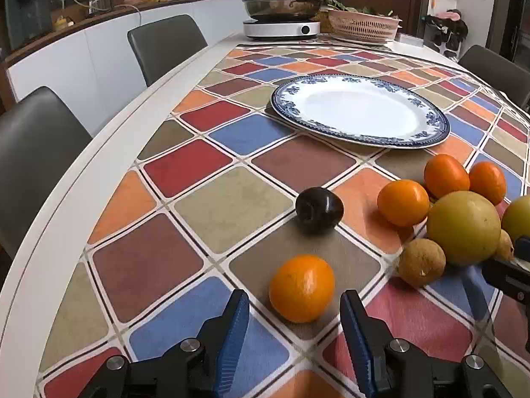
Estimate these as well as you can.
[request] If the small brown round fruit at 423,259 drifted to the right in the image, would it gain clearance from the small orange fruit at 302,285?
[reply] yes
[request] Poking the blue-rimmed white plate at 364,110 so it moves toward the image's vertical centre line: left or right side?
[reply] right
